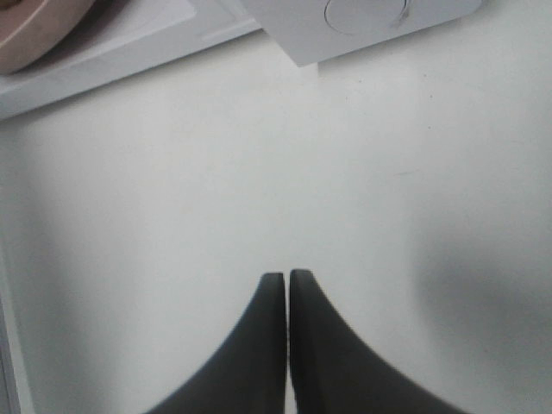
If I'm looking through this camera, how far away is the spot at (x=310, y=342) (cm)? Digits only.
8.2
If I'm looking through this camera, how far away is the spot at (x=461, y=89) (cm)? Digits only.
21.2
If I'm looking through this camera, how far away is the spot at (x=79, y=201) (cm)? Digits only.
31.3
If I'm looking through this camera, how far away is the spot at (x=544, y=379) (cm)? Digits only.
16.8
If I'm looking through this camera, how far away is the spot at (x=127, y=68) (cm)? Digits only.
28.1
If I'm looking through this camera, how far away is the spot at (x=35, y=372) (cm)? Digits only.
28.8
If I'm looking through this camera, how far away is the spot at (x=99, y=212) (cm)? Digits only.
30.0
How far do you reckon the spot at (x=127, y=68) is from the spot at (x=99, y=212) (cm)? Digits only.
10.0
